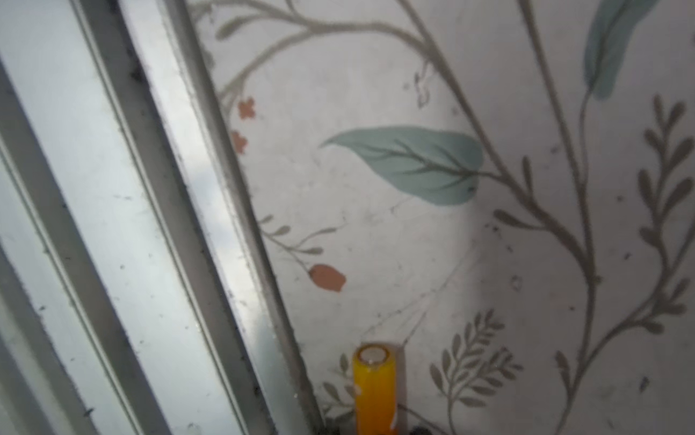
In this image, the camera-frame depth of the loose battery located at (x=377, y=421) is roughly 8 cm.
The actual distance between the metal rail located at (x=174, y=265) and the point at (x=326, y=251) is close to 4 cm.
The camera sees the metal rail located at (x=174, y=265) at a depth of 9 cm.
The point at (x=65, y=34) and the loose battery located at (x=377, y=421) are 10 cm apart.
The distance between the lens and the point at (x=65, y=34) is 8 cm.
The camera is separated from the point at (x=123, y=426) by 10 cm.
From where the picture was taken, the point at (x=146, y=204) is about 9 cm away.
